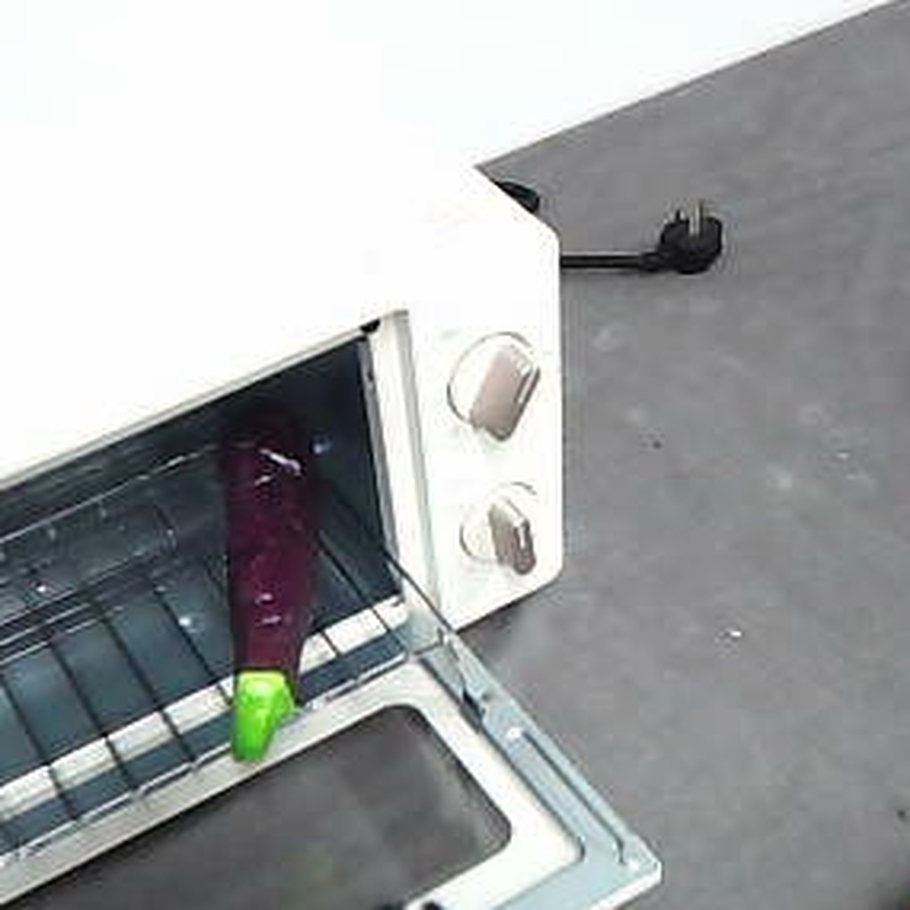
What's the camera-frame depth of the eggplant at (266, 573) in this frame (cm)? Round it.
54cm.
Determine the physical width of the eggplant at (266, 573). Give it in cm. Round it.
3cm.
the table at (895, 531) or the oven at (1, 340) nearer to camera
The oven.
